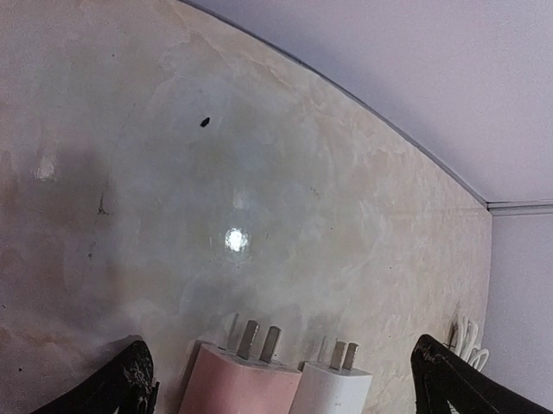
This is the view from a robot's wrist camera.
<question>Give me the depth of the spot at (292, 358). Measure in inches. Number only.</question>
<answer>6</answer>
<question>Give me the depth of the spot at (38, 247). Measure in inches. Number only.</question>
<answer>3</answer>
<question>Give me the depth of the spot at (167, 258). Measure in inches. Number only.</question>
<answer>4</answer>
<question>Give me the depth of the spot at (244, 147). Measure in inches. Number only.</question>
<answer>5</answer>
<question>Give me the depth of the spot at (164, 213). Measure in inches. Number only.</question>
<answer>4</answer>
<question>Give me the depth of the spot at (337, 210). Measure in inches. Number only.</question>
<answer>7</answer>
